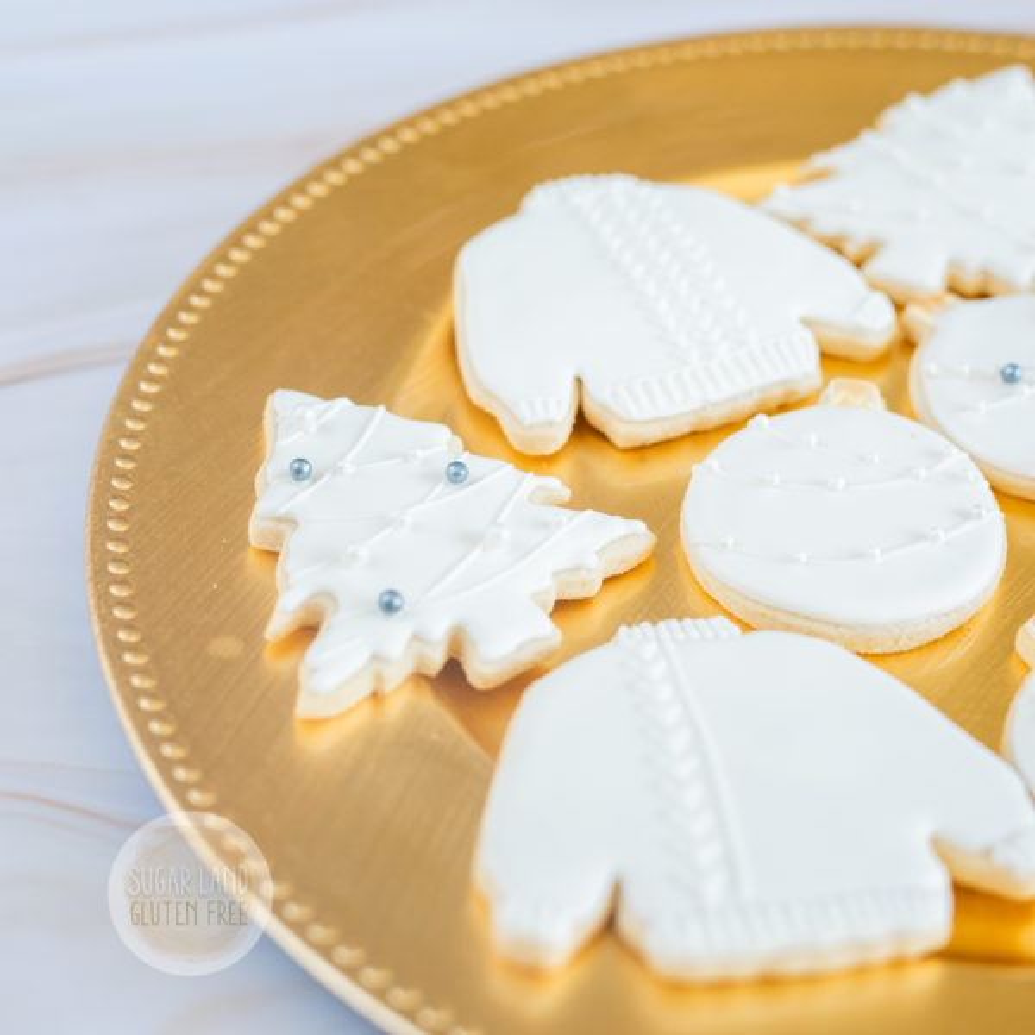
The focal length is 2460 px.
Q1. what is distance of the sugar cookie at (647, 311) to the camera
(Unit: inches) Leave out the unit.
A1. 21.8

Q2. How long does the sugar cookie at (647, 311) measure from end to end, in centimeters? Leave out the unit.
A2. 9.8

